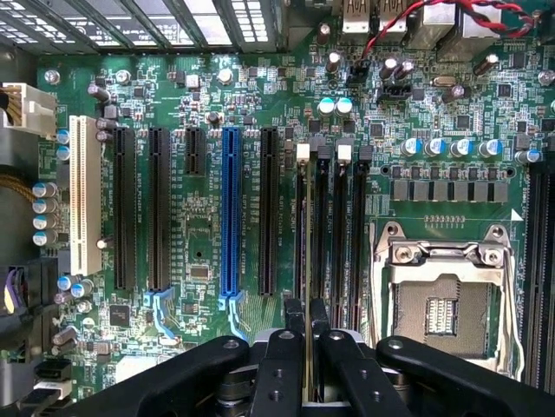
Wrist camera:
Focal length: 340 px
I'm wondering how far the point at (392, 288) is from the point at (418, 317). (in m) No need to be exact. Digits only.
0.02
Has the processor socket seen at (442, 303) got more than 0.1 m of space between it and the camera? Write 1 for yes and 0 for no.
1
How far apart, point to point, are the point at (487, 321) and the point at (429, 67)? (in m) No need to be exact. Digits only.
0.14
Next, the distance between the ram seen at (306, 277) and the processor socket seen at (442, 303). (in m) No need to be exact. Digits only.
0.08
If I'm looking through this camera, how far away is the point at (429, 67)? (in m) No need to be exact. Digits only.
0.18
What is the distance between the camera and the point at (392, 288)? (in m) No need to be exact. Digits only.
0.18
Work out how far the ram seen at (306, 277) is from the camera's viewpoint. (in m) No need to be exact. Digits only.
0.18
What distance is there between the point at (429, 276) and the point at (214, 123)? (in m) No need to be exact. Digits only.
0.14
